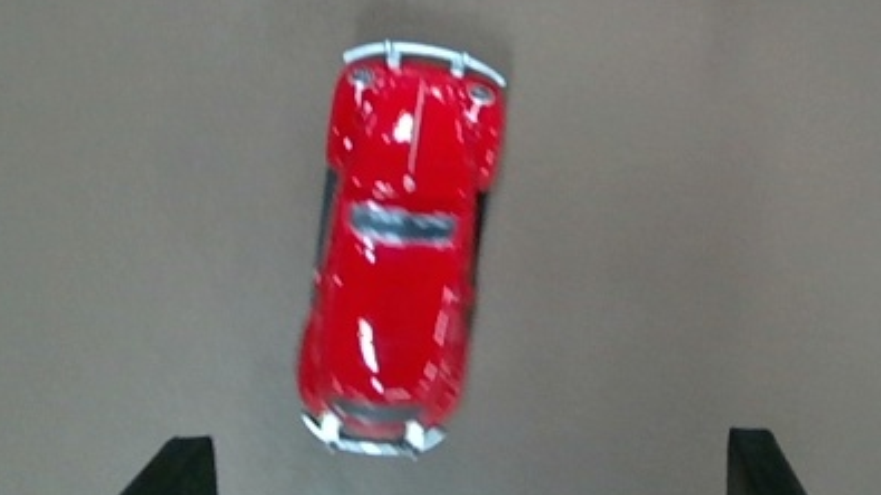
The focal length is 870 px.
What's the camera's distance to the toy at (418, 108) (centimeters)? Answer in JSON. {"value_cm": 21.6}
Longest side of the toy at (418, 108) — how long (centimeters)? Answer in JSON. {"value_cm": 11.1}
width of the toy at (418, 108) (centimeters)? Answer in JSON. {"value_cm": 4.1}
